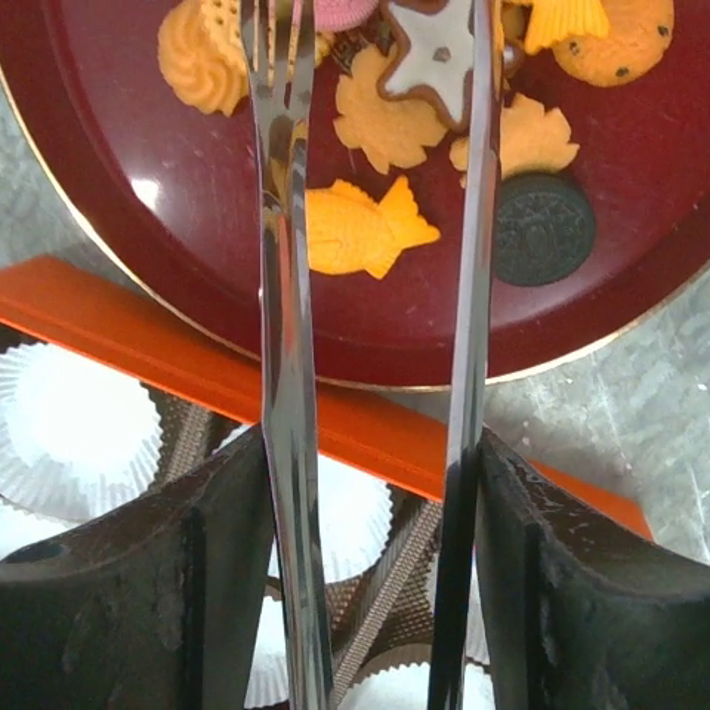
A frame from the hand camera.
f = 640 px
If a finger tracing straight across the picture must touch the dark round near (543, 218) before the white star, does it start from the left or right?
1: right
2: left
1
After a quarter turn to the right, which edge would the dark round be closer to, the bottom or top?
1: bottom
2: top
1
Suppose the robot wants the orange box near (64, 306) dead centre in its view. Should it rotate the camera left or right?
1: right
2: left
2
